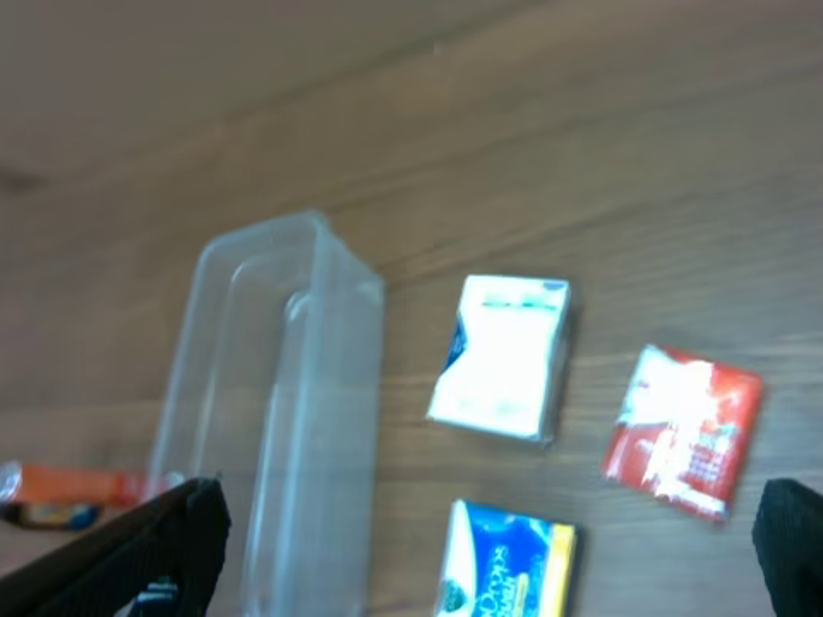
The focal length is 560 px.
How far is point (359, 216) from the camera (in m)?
0.56
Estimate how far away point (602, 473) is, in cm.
36.8
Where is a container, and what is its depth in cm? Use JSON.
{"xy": [270, 417], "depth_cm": 50.3}
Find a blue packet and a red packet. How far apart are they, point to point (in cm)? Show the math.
Blue packet: at (510, 554), depth ≈ 34.2 cm
Red packet: at (684, 422), depth ≈ 33.1 cm
Gap in the image plane ≈ 13.3 cm
Depth gap = 34.2 − 33.1 = 1.1 cm
Total distance = √(gap in the image plane² + depth gap²) = √(13.3² + 1.1²) = 13.3 cm
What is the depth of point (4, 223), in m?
0.89
